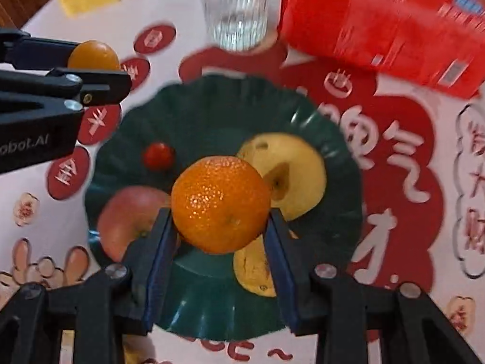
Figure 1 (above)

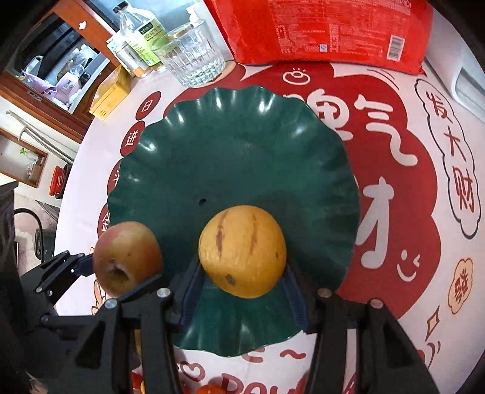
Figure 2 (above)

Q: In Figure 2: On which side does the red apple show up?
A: left
